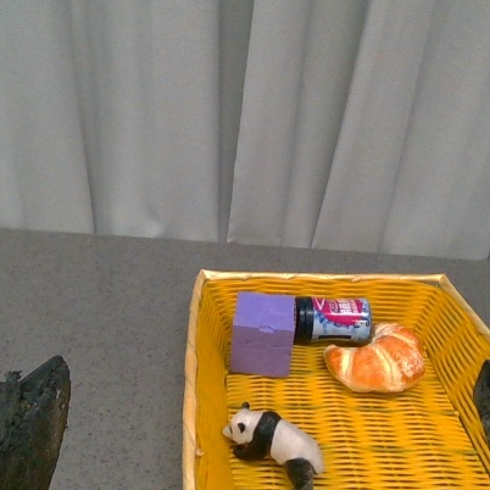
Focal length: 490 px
[INFO] gripper line-up move for the yellow tray at pixel (x=195, y=475): left 1.1 inches, down 8.0 inches
[INFO] camera range to the yellow tray at pixel (x=195, y=475): 12.6 inches
